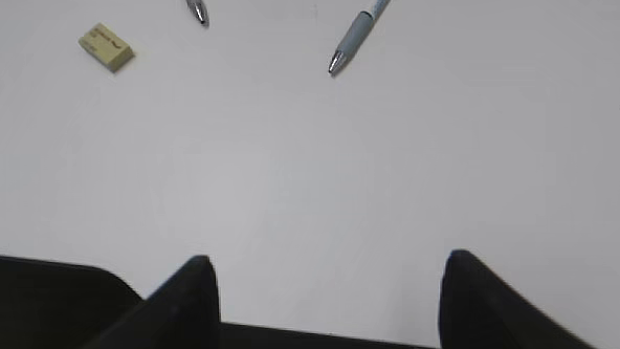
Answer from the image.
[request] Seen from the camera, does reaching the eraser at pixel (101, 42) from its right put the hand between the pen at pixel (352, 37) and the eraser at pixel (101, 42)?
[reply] Yes
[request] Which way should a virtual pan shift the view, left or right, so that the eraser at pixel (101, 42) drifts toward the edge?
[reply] Right
